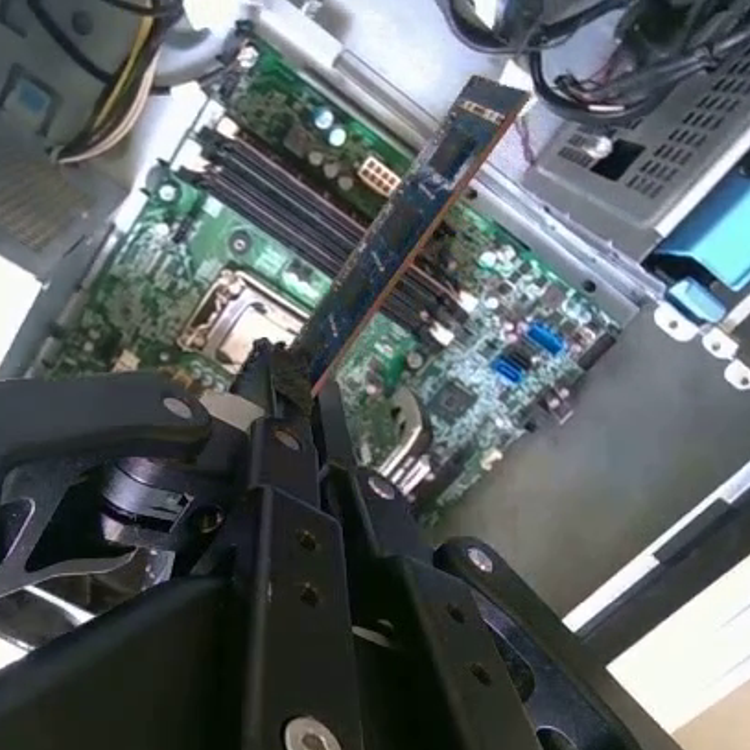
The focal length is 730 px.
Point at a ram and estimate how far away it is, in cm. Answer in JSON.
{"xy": [411, 214], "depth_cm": 15.1}
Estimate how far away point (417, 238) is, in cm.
14.6
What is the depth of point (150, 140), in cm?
35.6
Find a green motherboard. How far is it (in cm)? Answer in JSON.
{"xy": [500, 351], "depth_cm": 39.5}
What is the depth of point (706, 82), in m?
0.26
